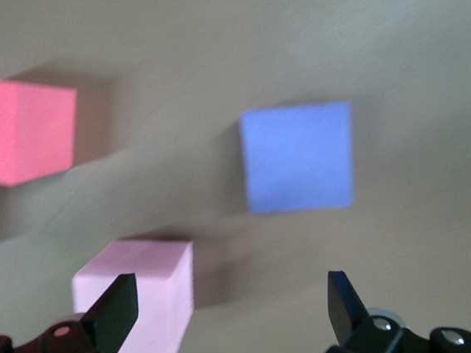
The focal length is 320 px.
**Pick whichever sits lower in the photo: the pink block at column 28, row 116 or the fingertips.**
the fingertips

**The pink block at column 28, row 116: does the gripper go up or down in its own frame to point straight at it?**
up

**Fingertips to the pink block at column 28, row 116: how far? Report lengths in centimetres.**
15.9 centimetres

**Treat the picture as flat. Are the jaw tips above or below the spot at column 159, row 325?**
above

